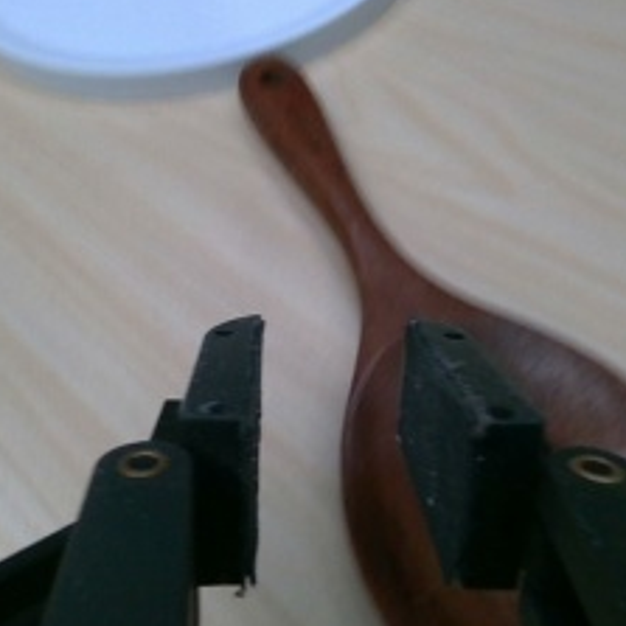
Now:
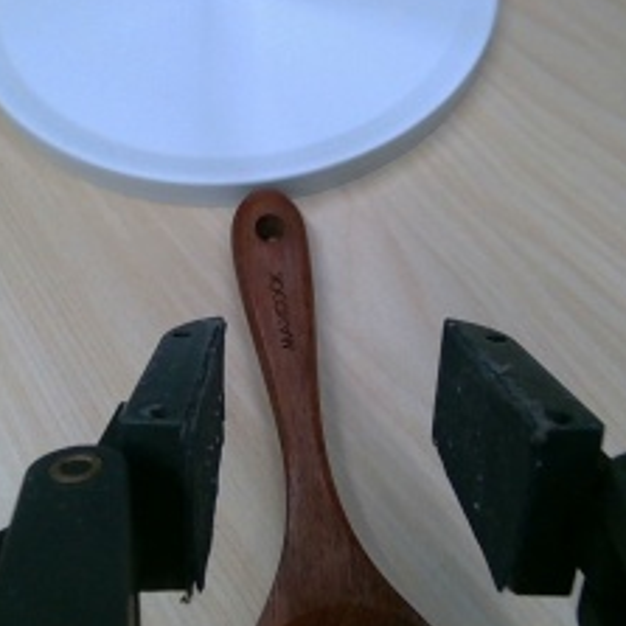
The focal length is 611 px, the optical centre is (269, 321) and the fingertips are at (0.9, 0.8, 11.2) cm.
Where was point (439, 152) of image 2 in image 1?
[410, 11]
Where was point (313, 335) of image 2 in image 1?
[334, 148]
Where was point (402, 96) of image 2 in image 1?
out of view
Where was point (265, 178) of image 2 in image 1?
[252, 48]
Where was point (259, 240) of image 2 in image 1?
[264, 87]
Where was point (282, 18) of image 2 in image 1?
out of view
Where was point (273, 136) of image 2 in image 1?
[249, 17]
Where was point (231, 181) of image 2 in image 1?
[223, 56]
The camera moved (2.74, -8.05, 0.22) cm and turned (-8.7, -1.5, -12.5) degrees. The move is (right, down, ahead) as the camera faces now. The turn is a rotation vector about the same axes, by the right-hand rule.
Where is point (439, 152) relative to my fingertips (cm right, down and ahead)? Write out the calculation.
In image 1: (410, 11)
Lens distortion: small
Corrected for the turn = (410, 11) rotated by (8.7, 1.5, 12.5) degrees = (522, -73)
Disparity in y = -73 − 152 = -225 px
Pixels from centre = -73 − 321 = -394 px
Depth = (focal length × move down − pixels from centre × move ahead) ÷ disparity = (611 × (-8.05) − (-394) × 0.22) ÷ (-225) = (-4918.55 − (-86.68)) ÷ (-225) = -4831.87 ÷ (-225) = 21.5 cm
Right of the camera = (x − centre x) × depth ÷ focal length = (439 − 269) × 21.5 ÷ 611 = 6.0 cm
Down from the camera = (y − centre y) × depth ÷ focal length = (152 − 321) × 21.5 ÷ 611 = -5.9 cm
From the fingertips = (right, down, depth) − fingertips = (6.0, -5.9, 21.5) − (0.9, 0.8, 11.2) = (5.1, -6.7, 10.3) cm
If I closed now, would that point be between the fingertips? no
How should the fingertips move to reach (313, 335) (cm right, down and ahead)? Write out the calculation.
In image 1: (334, 148)
Lens distortion: small
Corrected for the turn = (334, 148) rotated by (8.7, 1.5, 12.5) degrees = (403, 64)
Disparity in y = 64 − 335 = -271 px
Pixels from centre = 64 − 321 = -257 px
Depth = (focal length × move down − pixels from centre × move ahead) ÷ disparity = (611 × (-8.05) − (-257) × 0.22) ÷ (-271) = (-4918.55 − (-56.54)) ÷ (-271) = -4862.01 ÷ (-271) = 17.9 cm
Right of the camera = (x − centre x) × depth ÷ focal length = (313 − 269) × 17.9 ÷ 611 = 1.3 cm
Down from the camera = (y − centre y) × depth ÷ focal length = (335 − 321) × 17.9 ÷ 611 = 0.4 cm
From the fingertips = (right, down, depth) − fingertips = (1.3, 0.4, 17.9) − (0.9, 0.8, 11.2) = (0.4, -0.4, 6.7) cm
If I closed now, would that point be between the fingertips? no
